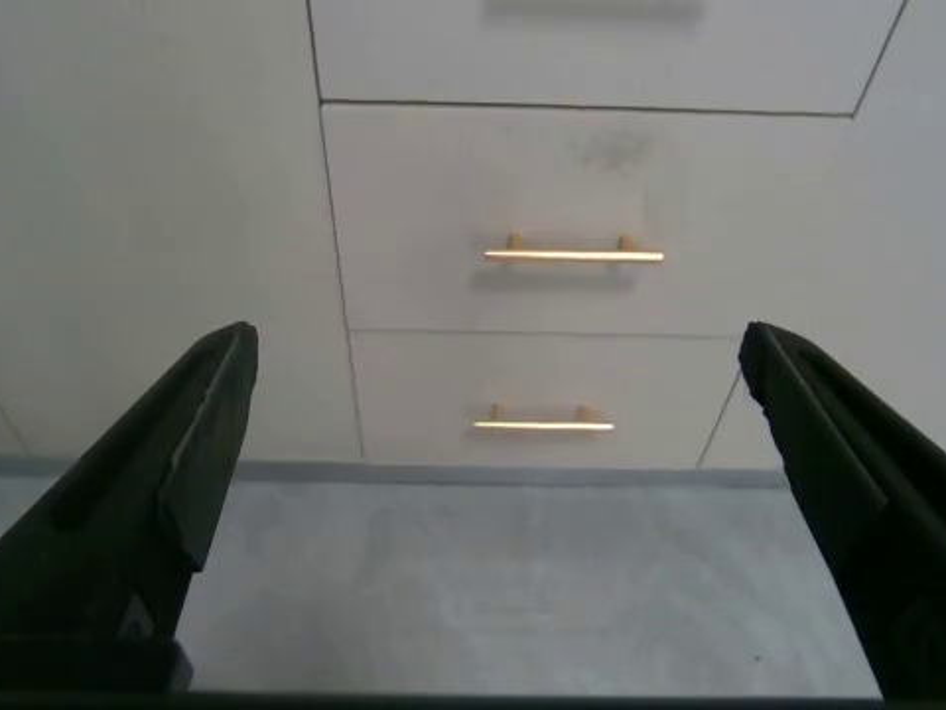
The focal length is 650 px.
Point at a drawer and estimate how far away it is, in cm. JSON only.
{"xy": [720, 56], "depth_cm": 47.0}
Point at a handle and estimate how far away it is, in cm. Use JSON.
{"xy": [627, 255], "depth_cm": 57.5}
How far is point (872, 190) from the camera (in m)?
0.549
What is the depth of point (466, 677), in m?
0.654
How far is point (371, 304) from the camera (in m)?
0.632
